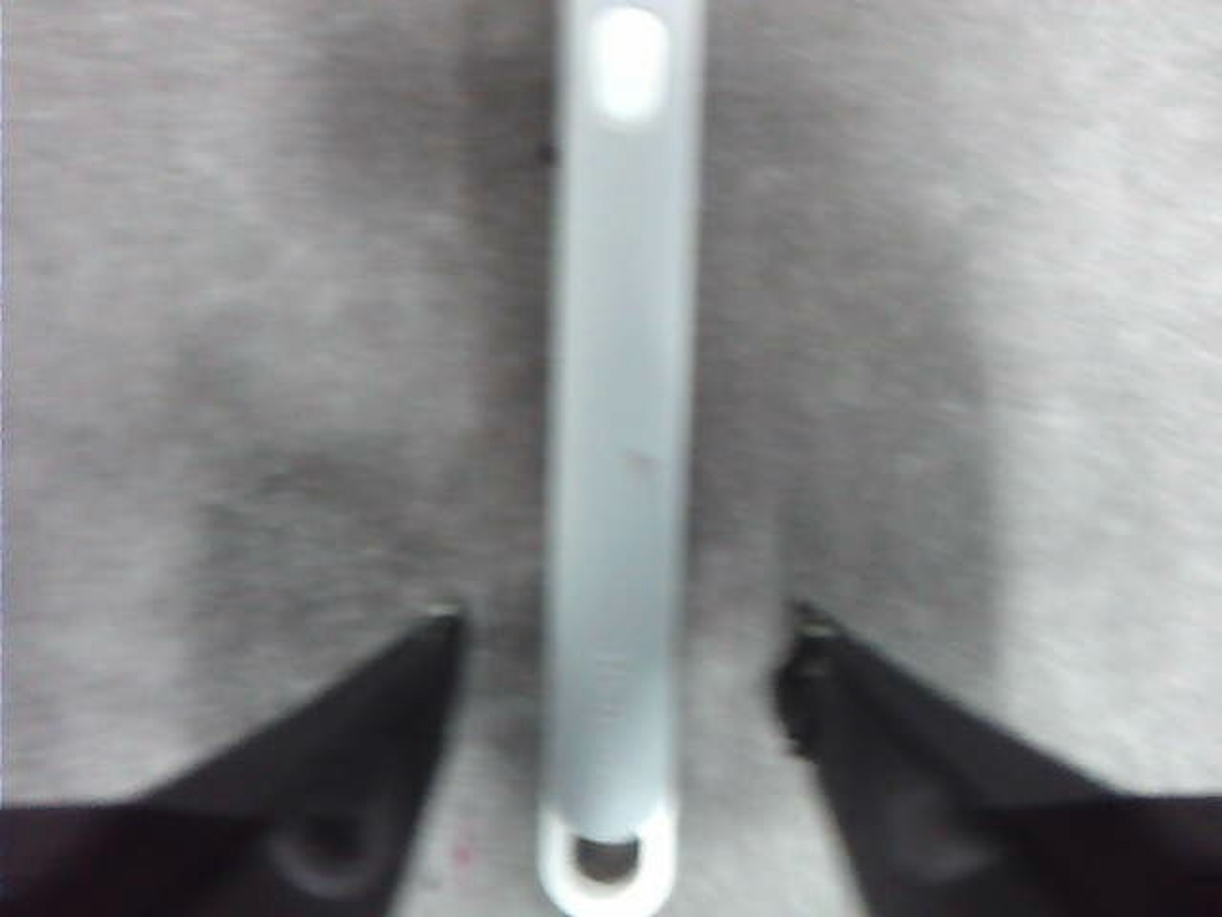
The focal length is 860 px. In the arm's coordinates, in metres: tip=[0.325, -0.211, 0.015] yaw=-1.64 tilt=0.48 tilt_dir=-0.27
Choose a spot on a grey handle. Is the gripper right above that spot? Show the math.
Grey handle: at (615, 480)
Spot straight below the gripper: (624, 635)
Gap right in the image: about -0.003 m
Gap up in the image: about 0.023 m
Image right, in the arm's axes = (cos(yaw), sin(yaw)) = (cos(-1.64), sin(-1.64)) = (-0.069, -0.998)
Image up, in the arm's axes = (-sin(yaw), cos(yaw)) = (0.998, -0.069)
Move = gap right * image right + gap up * image up = -0.003 * (-0.069, -0.998) + 0.023 * (0.998, -0.069) = (0.023, 0.001) m
New position = tip + move = (0.325, -0.211) + (0.023, 0.001) = (0.348, -0.210) m
Distance to move = sqrt(0.023^2 + 0.001^2) = 0.023 m
Lined up (within 0.02 m)? 0.023 >= 0.02, so no
